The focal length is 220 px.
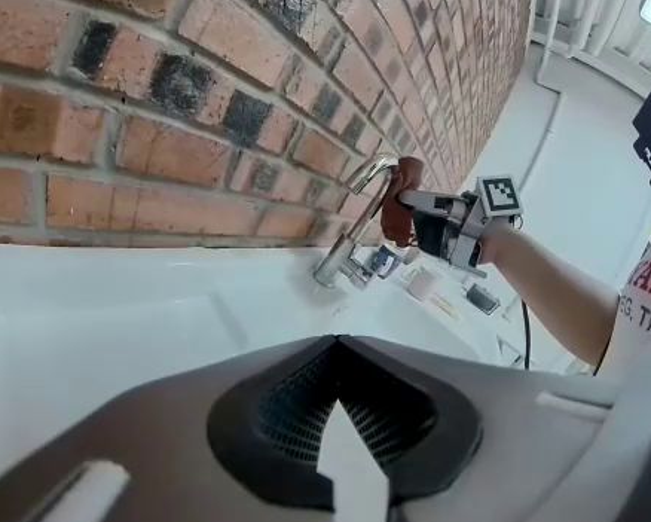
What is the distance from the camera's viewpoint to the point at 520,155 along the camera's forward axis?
1.164 m

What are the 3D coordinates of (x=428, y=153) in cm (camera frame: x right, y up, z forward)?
(32.1, 32.6, 60.4)

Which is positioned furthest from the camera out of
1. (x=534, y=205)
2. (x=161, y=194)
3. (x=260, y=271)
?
(x=534, y=205)

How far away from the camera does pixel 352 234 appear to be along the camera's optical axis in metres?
0.403

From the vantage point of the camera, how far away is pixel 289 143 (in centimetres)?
25.7

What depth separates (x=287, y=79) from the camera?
195mm

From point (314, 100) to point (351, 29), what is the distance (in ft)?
0.346

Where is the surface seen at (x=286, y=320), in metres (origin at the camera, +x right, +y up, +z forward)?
(-0.058, -0.088, 0.328)

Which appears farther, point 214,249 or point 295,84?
point 214,249

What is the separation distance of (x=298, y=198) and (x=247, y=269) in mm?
133

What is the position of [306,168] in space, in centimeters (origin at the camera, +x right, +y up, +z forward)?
(-2.8, 13.4, 30.8)

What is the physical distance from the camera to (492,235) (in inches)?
11.08

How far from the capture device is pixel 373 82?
0.899 ft

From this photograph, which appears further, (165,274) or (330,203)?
(330,203)

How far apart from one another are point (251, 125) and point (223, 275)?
0.628 feet

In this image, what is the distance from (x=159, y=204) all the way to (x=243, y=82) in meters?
0.148

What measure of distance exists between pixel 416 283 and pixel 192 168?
68.4 cm

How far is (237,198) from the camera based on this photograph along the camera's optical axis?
0.260 metres

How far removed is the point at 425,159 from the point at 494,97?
802mm

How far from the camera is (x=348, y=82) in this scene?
247 mm

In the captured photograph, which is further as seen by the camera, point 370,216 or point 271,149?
point 370,216

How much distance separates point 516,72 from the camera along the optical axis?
0.919 meters

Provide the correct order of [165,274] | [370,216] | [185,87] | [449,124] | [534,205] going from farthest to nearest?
[534,205] → [449,124] → [370,216] → [165,274] → [185,87]
